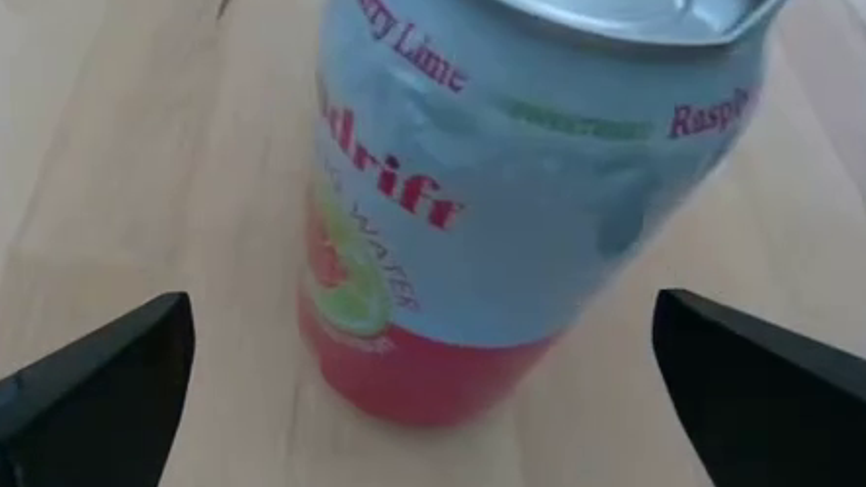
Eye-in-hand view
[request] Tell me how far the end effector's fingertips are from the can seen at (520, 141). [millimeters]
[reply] My estimate: 39mm.
